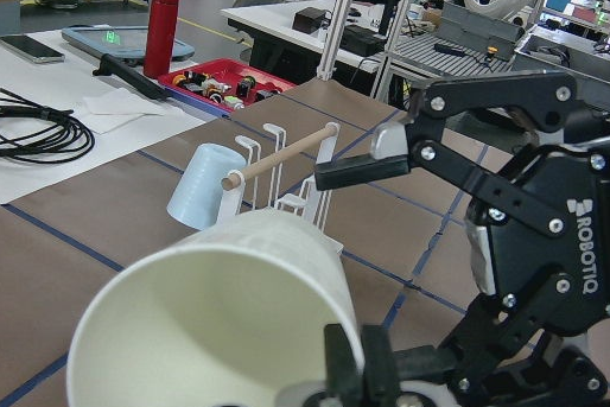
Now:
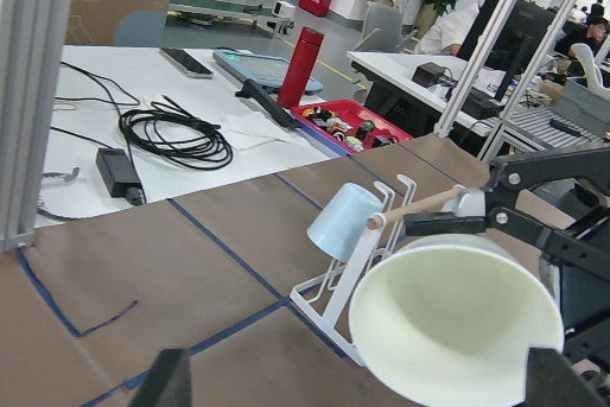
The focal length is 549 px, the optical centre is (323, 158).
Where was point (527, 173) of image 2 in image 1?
moved
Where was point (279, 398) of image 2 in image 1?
out of view
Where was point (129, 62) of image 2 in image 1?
out of view
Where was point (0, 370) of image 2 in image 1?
out of view
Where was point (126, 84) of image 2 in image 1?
out of view
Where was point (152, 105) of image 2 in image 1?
out of view
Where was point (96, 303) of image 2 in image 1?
out of view
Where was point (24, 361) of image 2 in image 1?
out of view
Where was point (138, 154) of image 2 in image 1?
out of view
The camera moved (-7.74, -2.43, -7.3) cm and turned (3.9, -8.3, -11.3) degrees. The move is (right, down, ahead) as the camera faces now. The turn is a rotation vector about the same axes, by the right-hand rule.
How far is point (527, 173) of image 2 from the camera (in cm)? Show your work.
Same point in image 1: it moved, so can't triangulate
Depth ≈ 29.0 cm
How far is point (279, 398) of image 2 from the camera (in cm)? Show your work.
Same point in image 1: out of view, so can't triangulate
Depth ≈ 56.3 cm
